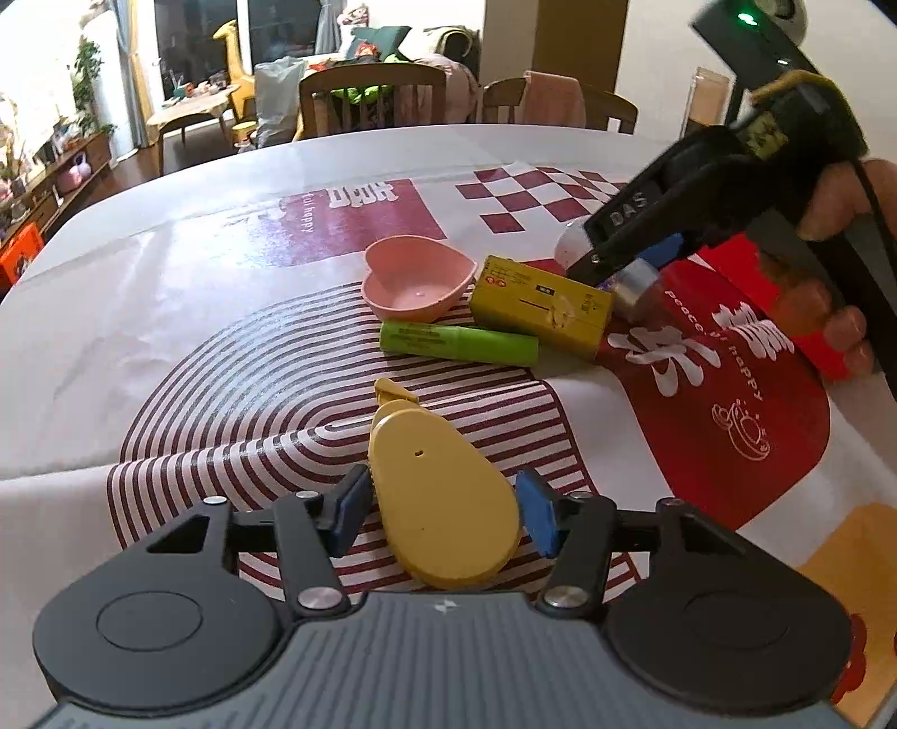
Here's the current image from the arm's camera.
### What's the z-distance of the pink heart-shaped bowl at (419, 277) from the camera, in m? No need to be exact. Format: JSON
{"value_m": 0.25}

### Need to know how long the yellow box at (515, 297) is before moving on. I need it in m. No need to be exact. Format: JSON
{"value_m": 0.07}

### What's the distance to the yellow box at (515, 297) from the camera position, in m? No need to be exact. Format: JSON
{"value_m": 0.21}

